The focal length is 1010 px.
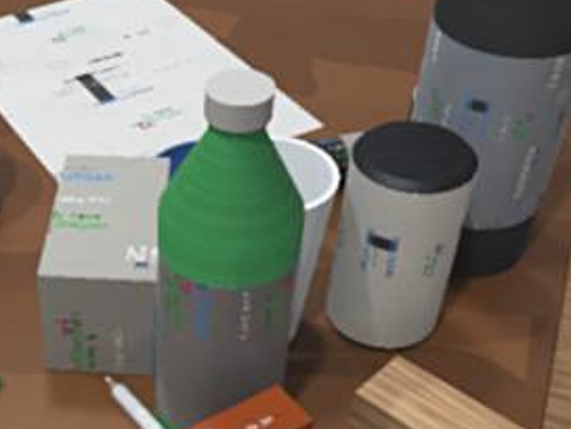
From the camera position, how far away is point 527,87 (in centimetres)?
60.2

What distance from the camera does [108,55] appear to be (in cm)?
88.4

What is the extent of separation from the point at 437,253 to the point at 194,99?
0.318 metres

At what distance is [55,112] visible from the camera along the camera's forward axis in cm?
80.8

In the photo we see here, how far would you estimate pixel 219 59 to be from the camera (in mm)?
888

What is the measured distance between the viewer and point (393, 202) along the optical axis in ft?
1.831

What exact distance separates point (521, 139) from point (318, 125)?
22.3cm

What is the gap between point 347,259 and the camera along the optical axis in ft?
1.963

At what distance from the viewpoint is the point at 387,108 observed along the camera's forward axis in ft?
2.764

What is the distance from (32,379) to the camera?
0.577 metres

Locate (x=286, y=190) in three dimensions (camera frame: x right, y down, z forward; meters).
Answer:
(0.000, -0.010, 0.468)

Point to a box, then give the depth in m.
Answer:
(103, 266), 0.549 m

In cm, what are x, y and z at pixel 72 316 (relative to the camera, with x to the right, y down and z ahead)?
(-11.9, 5.7, 55.8)
